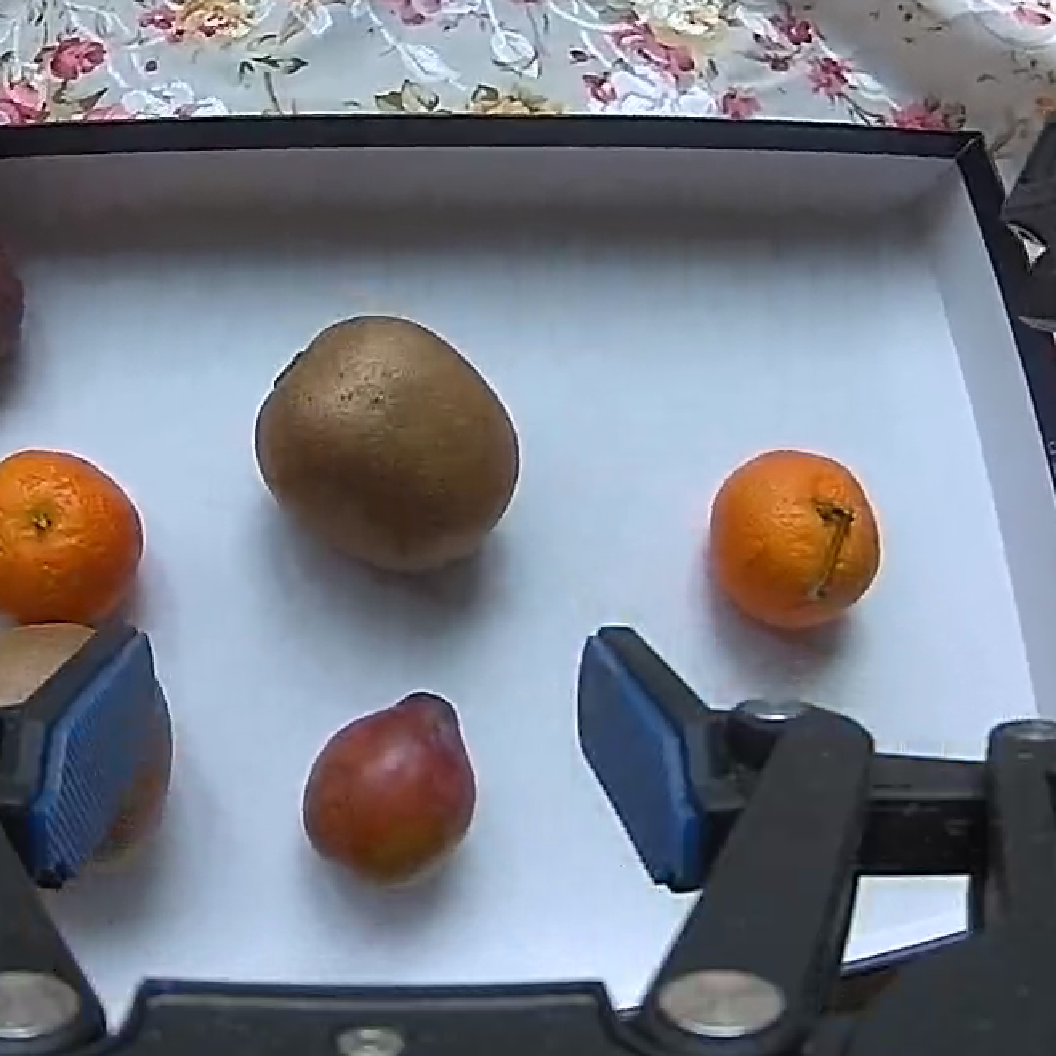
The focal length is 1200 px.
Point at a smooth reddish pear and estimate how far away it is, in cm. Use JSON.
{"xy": [388, 790], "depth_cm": 23.3}
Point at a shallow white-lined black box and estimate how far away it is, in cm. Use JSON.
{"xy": [973, 290], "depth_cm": 31.3}
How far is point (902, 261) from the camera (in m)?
0.332
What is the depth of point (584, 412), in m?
0.300
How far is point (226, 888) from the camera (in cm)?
24.5
